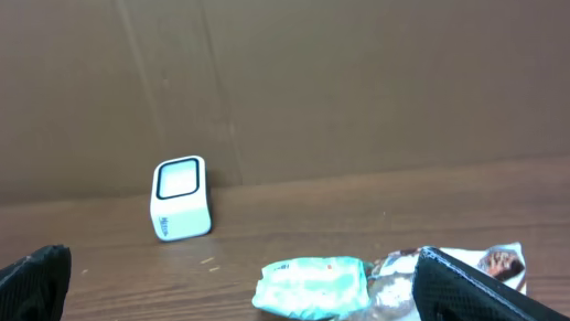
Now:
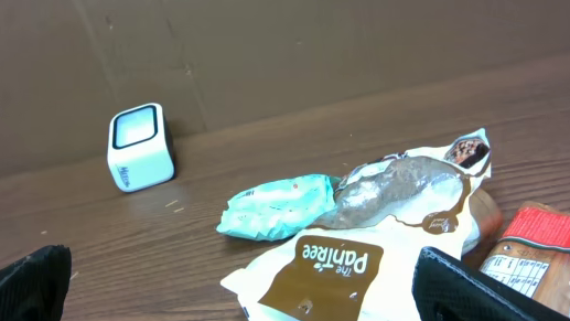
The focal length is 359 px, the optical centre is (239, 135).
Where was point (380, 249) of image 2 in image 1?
out of view
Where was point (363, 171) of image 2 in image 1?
[397, 265]
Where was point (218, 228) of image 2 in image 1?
[254, 301]
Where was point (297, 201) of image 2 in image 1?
[330, 284]
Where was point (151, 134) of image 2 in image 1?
[193, 188]
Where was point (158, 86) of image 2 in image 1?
[201, 137]
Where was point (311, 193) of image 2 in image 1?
[345, 278]
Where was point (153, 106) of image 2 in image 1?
[196, 159]
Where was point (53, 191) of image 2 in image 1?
[93, 226]
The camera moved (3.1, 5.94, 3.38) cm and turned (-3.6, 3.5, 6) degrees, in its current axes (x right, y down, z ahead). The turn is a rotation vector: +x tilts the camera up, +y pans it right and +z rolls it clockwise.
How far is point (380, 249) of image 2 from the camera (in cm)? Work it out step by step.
Match in image 1: out of view, so can't triangulate
Depth ≈ 24.1 cm
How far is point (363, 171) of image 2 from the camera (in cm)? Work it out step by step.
Match in image 1: (397, 265)
Lens distortion: small
Corrected for the turn = (397, 265) rotated by (3.6, -3.5, -6) degrees = (380, 222)
Parallax in y = 222 - 171 = 51 px
Pixels from centre = 222 - 135 = 87 px
Depth = (focal length × move down - pixels from centre × move ahead) / parallax = (359 × 5.94 - 87 × 3.38) / 51 = (2132.46 - 294.06) / 51 = 1838.4 / 51 = 36.0 cm
